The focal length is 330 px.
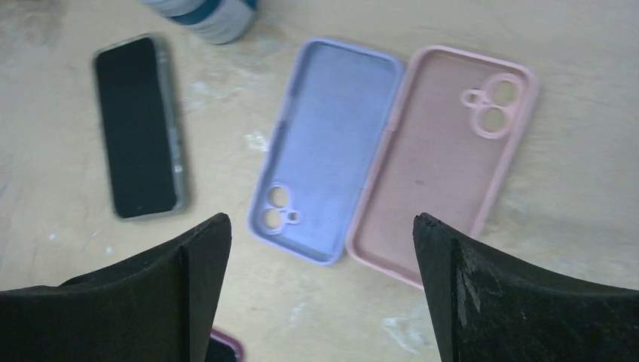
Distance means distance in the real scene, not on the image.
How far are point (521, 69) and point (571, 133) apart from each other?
0.049 meters

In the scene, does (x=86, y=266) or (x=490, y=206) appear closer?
(x=490, y=206)

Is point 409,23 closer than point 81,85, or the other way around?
point 409,23

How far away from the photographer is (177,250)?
98mm

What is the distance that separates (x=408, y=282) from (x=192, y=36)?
254mm

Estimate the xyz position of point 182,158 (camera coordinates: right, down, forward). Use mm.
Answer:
(-118, -23, 270)

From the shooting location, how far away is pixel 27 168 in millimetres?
323

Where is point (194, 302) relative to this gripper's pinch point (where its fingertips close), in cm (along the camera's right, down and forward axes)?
(-4.2, 2.3, -4.3)

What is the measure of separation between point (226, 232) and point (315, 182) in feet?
0.347

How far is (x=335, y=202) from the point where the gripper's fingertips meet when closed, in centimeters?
8.6

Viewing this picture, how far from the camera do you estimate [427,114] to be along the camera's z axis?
0.220 meters

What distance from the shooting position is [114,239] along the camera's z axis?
29.6 centimetres

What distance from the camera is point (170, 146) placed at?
0.263 m

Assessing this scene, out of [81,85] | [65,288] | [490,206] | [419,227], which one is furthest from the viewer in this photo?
[81,85]

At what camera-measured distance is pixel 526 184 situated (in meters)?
0.205

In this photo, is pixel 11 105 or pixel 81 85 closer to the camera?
pixel 81 85

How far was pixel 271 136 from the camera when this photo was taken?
9.70 inches

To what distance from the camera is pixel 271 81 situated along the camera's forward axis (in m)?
0.249

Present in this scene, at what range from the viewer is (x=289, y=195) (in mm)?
245

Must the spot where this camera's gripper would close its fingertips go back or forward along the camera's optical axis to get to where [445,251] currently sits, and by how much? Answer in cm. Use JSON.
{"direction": "back", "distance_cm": 3.9}

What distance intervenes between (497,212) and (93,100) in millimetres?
349

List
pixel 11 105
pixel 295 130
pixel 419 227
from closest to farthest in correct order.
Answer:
pixel 419 227 → pixel 295 130 → pixel 11 105

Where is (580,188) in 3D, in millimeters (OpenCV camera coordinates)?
(156, 1, 197)

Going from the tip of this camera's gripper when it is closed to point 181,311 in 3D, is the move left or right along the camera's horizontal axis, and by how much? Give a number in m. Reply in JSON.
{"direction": "left", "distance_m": 0.042}

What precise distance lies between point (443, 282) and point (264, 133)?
180 millimetres

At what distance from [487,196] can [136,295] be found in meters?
0.202

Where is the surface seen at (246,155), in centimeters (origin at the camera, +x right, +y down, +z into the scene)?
(-6.2, -2.4, 25.7)
